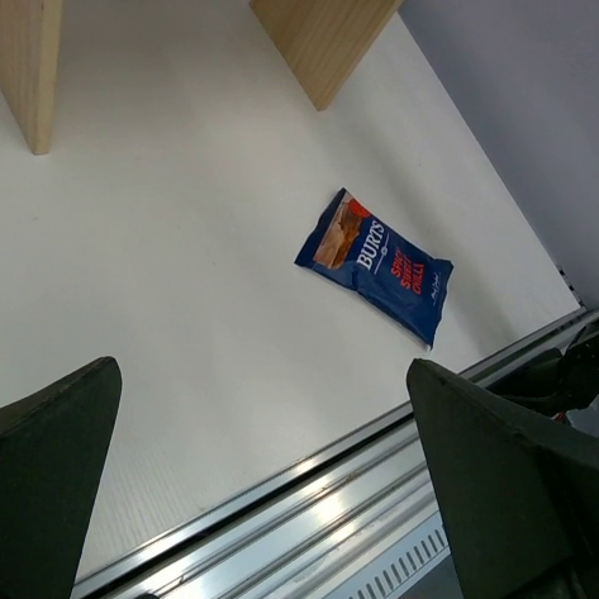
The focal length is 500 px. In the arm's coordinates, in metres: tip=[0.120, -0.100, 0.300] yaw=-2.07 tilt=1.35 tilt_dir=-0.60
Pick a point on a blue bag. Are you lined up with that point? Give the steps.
Blue bag: pixel (352, 247)
Going straight down, the gripper lands at: (113, 483)
Error right in the picture: about 0.227 m
Error up in the picture: about 0.272 m
Picture right, in the arm's axes = (cos(yaw), sin(yaw)) = (cos(-2.07), sin(-2.07)) = (-0.479, -0.878)
Picture up, in the arm's axes = (-sin(yaw), cos(yaw)) = (0.878, -0.479)
Move = error right * picture right + error up * picture up = 0.227 * (-0.479, -0.878) + 0.272 * (0.878, -0.479) = (0.130, -0.330) m
Goal = tip + move = (0.120, -0.100) + (0.130, -0.330) = (0.250, -0.430) m
Length of the move = sqrt(0.130^2 + (-0.330)^2) = 0.355 m
Lined up (within 0.02 m)? 0.355 >= 0.02, so no
